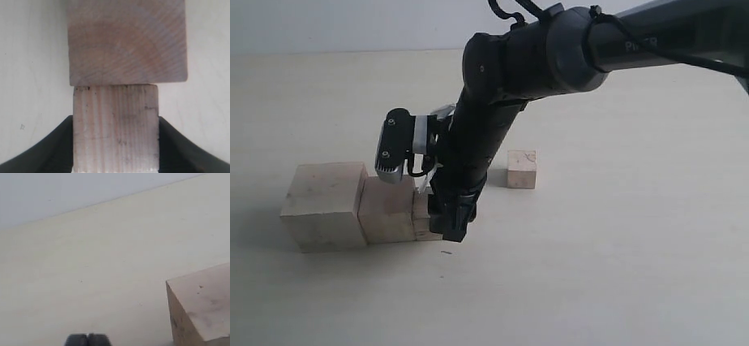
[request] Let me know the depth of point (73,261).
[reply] Point (73,261) sits 51.2 cm from the camera.
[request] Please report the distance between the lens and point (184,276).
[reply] Measured from the camera, point (184,276) is 30.0 cm away.
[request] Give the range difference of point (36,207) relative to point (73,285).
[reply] Point (36,207) is more remote from the camera than point (73,285) by 19.9 cm.
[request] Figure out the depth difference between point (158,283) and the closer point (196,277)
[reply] With point (196,277) set to zero depth, point (158,283) sits at 12.4 cm.
